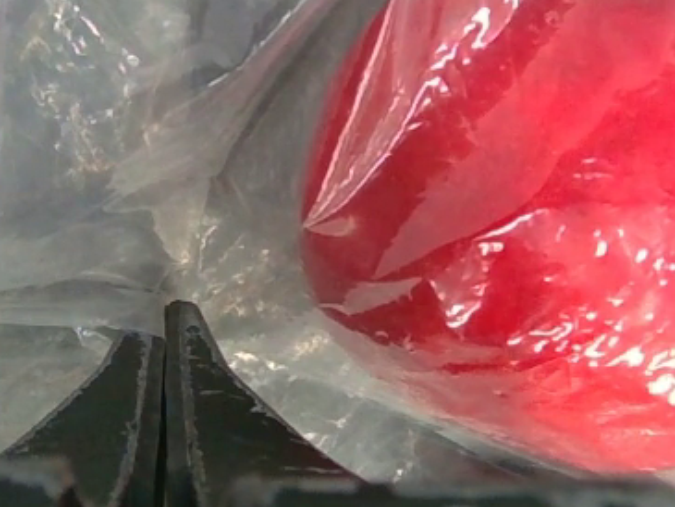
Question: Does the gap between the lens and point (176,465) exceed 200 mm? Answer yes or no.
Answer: No.

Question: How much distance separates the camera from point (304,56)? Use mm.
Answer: 140 mm.

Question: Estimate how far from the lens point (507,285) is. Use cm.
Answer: 11.0 cm.

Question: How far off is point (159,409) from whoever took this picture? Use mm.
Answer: 96 mm.

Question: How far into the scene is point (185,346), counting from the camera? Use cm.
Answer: 12.0 cm.

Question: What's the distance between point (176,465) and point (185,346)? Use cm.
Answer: 4.1 cm.

